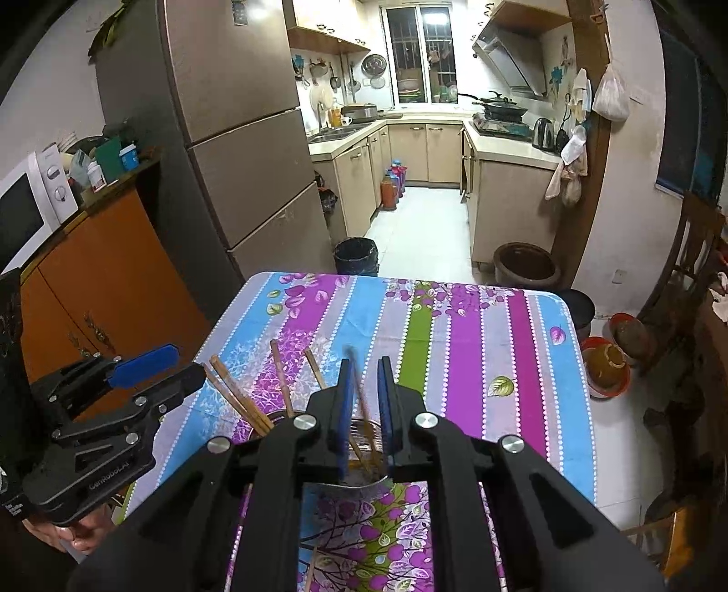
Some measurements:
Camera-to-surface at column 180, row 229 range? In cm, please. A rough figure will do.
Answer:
80
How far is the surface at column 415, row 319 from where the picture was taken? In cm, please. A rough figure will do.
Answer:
53
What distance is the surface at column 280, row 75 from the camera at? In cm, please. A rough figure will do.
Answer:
75
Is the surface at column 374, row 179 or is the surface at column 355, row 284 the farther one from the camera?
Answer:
surface at column 374, row 179
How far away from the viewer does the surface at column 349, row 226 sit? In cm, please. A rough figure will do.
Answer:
184
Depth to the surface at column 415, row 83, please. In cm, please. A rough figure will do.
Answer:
250
